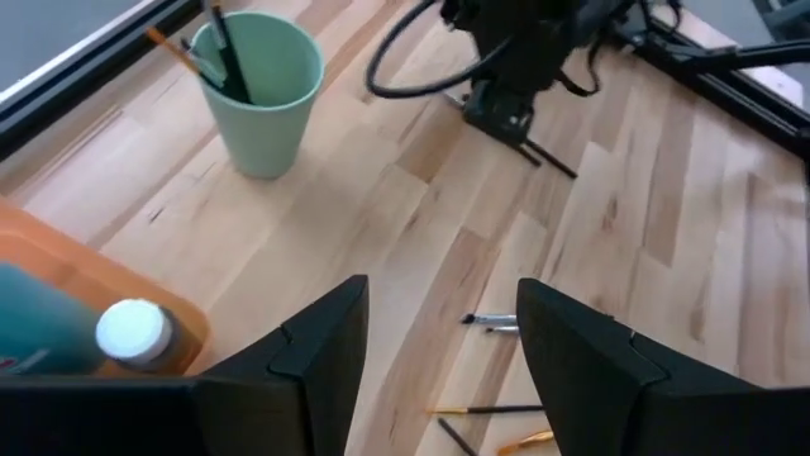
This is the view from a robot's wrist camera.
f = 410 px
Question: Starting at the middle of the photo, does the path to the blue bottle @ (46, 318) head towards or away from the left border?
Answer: towards

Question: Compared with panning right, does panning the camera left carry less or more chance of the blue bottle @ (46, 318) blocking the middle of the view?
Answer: more

